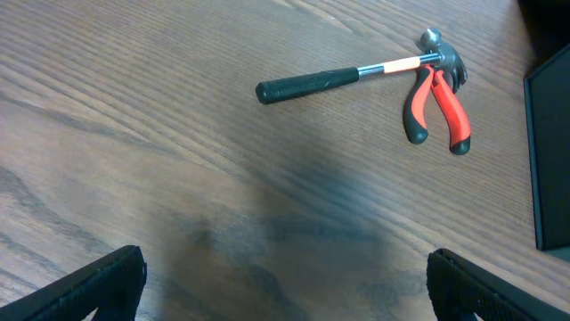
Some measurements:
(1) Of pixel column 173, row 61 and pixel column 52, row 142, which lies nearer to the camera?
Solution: Pixel column 52, row 142, by the look of it.
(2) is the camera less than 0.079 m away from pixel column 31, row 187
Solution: no
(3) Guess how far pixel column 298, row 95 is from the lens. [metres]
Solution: Close to 0.220 m.
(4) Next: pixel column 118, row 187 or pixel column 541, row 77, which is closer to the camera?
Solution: Looks like pixel column 118, row 187.
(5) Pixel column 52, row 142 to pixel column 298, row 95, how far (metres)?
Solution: Close to 0.166 m.
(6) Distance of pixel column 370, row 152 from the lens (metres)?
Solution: The camera is 0.215 m from pixel column 370, row 152.
